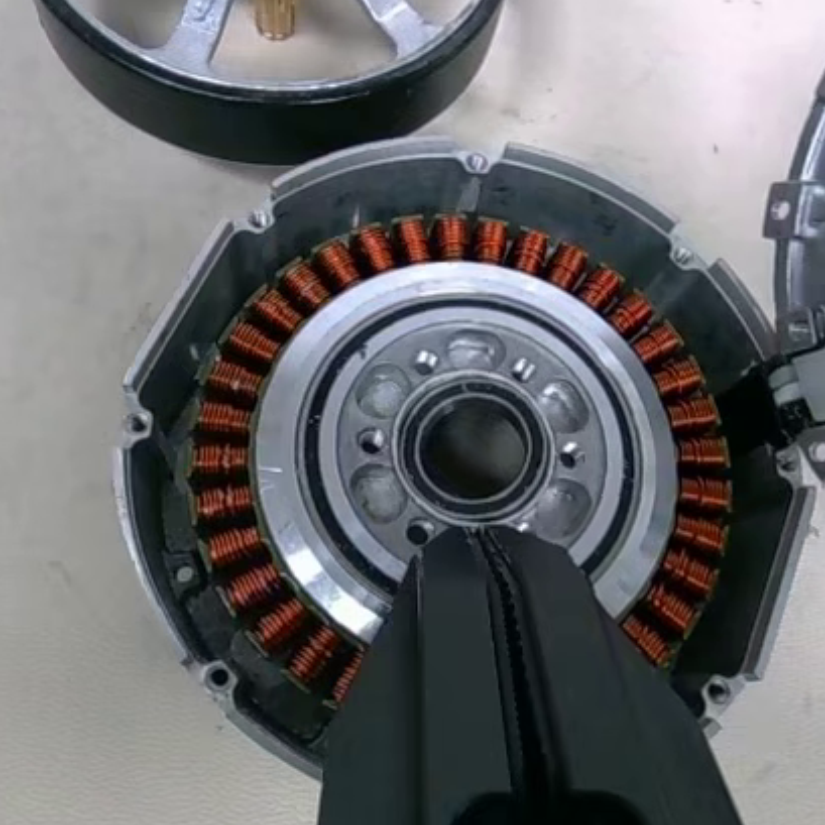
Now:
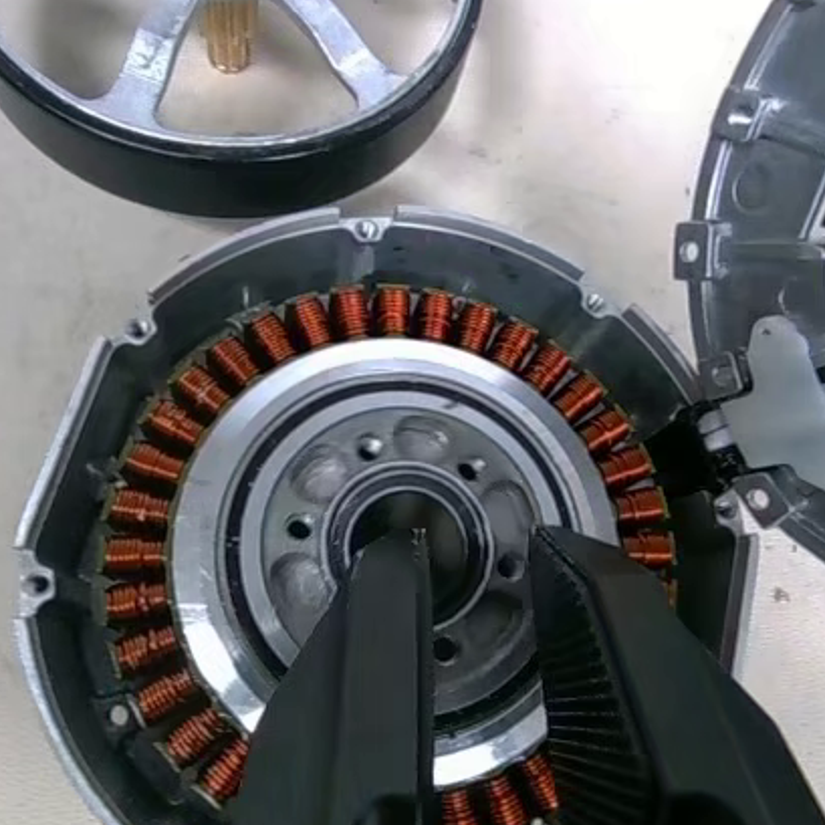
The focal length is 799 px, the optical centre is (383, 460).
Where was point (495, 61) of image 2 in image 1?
[525, 26]
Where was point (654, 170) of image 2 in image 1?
[684, 126]
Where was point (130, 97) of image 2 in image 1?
[187, 47]
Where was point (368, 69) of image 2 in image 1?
[406, 20]
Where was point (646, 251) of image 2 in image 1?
[676, 202]
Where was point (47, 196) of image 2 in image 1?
[107, 151]
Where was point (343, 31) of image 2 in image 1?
out of view
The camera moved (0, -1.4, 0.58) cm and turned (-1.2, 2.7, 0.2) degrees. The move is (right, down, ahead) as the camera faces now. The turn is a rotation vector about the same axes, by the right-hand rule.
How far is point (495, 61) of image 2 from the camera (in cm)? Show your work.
In image 1: (525, 26)
Lens distortion: small
Without the rotation = (525, 26) rotated by (1.2, -2.7, -0.2) degrees = (486, 7)
Disparity in y = 7 - 61 = -54 px
Pixels from centre = 7 - 460 = -453 px
Depth = (focal length × move down - pixels from centre × move ahead) / disparity = (799 × (-1.4) - (-453) × 0.58) / (-54) = (-1118.6 - (-262.74)) / (-54) = -855.86 / (-54) = 15.8 cm
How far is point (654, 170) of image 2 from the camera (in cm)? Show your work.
In image 1: (684, 126)
Lens distortion: small
Without the rotation = (684, 126) rotated by (1.2, -2.7, -0.2) degrees = (643, 111)
Disparity in y = 111 - 170 = -59 px
Pixels from centre = 111 - 460 = -349 px
Depth = (focal length × move down - pixels from centre × move ahead) / disparity = (799 × (-1.4) - (-349) × 0.58) / (-59) = (-1118.6 - (-202.42)) / (-59) = -916.18 / (-59) = 15.5 cm
